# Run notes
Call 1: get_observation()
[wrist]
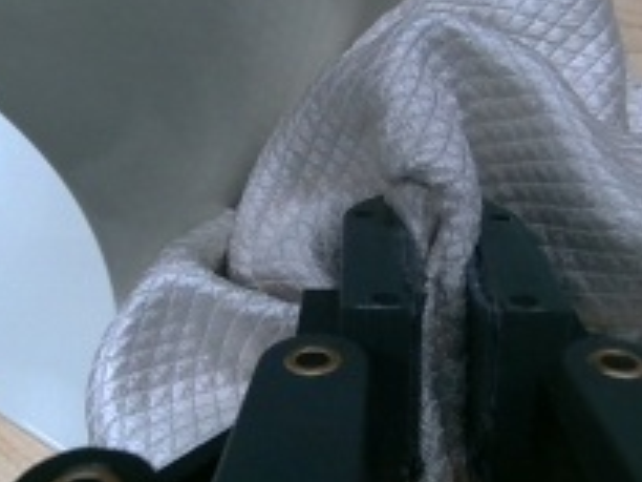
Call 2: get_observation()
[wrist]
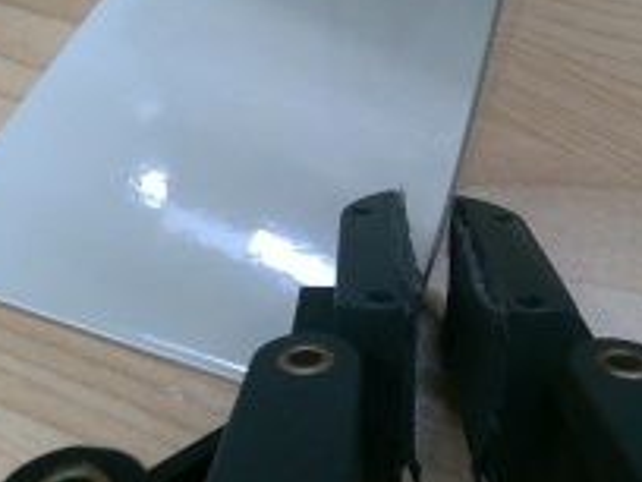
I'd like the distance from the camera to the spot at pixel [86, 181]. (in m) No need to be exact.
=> 0.13 metres
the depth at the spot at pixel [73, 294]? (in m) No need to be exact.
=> 0.12 metres
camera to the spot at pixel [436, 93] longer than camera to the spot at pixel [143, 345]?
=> yes
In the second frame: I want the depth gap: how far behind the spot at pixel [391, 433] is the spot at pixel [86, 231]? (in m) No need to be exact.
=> 0.05 metres
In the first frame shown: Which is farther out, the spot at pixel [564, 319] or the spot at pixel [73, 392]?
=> the spot at pixel [73, 392]
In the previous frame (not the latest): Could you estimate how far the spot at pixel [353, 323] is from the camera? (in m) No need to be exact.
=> 0.08 metres
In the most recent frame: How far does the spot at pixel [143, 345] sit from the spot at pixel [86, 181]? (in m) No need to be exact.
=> 0.04 metres
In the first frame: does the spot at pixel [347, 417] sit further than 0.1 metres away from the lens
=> no
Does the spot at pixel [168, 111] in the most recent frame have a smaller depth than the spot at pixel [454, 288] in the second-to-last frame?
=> no
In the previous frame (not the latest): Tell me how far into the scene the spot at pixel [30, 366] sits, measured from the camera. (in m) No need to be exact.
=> 0.13 metres
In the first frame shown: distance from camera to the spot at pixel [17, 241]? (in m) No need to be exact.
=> 0.15 metres
